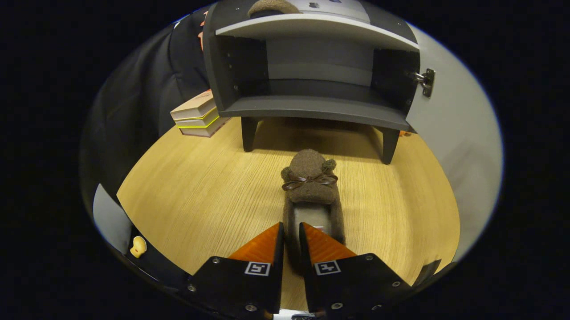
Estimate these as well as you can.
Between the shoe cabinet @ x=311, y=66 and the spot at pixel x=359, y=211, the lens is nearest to the spot at pixel x=359, y=211.
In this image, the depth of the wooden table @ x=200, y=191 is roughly 0.194 m.
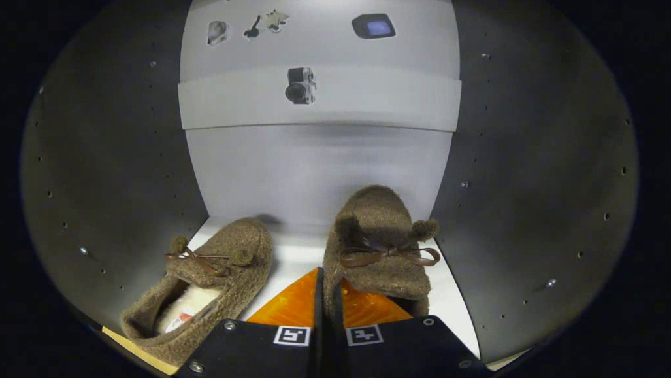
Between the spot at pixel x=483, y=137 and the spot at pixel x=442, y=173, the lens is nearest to the spot at pixel x=483, y=137.
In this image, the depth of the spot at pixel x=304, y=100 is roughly 0.201 m.
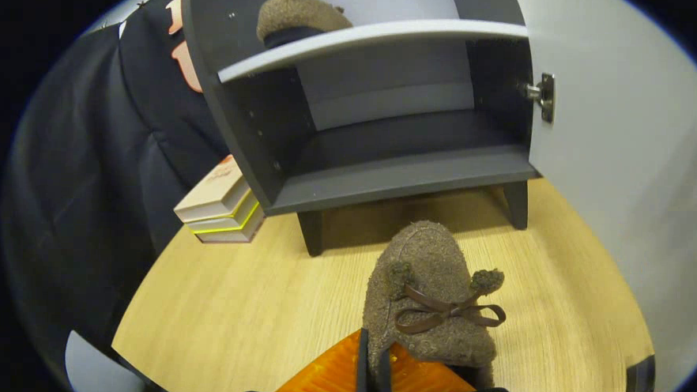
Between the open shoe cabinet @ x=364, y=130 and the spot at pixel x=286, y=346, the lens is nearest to the spot at pixel x=286, y=346.
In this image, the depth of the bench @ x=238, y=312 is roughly 0.262 m.
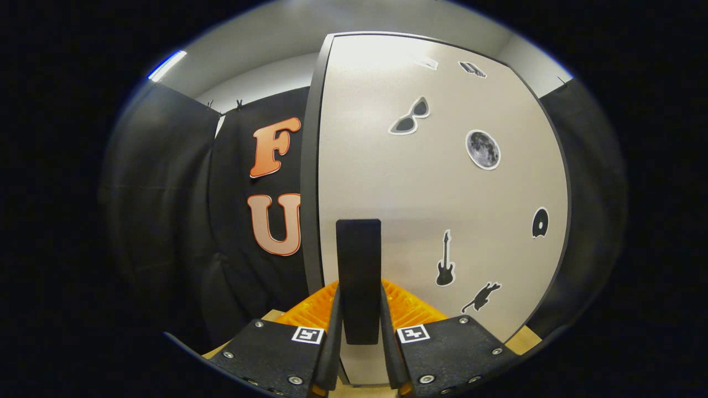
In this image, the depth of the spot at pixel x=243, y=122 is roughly 0.758 m.
